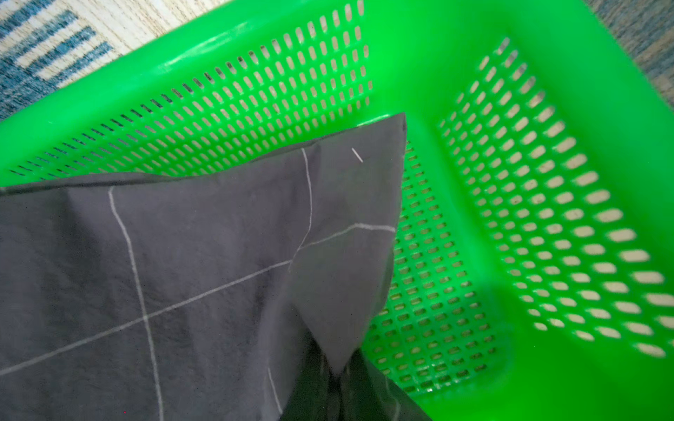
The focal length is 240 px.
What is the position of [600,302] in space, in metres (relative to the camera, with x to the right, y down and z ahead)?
(0.115, 0.038, 0.102)

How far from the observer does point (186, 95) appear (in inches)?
5.76

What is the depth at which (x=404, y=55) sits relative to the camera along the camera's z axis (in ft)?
0.513

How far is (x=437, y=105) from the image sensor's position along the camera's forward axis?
17.2 centimetres

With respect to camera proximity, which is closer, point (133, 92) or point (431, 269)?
point (133, 92)

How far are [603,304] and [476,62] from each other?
0.124 m

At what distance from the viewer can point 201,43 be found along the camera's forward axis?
0.128m

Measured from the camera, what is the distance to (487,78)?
0.131 m

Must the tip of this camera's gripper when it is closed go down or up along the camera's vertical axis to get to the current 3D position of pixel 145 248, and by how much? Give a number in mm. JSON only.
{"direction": "up", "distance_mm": 33}

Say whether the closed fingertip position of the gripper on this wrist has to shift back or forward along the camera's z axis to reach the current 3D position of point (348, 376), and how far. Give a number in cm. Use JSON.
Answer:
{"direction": "back", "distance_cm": 2.6}

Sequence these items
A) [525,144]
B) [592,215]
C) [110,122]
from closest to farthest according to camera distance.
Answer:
[592,215]
[525,144]
[110,122]

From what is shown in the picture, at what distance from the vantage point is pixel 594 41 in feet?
0.291

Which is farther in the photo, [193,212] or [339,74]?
[339,74]

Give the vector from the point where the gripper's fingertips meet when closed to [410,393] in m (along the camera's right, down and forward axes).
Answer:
(0.050, 0.062, 0.060)

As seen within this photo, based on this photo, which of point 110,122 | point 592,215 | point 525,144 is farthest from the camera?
point 110,122

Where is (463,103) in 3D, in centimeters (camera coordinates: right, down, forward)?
(8.4, -6.3, 15.1)

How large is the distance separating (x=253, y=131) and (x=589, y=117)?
186 mm

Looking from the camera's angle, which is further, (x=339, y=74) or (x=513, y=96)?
(x=339, y=74)

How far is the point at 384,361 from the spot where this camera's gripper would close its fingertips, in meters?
0.088

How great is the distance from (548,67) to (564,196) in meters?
0.053

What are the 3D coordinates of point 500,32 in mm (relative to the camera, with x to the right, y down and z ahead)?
(82, -80, 115)

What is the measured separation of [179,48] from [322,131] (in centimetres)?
10.5

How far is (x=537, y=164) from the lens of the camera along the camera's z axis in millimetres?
115

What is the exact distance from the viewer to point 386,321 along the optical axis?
0.554 ft

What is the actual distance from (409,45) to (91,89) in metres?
0.189

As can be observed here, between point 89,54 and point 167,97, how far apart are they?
14.9cm

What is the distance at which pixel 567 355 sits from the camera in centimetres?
12.0
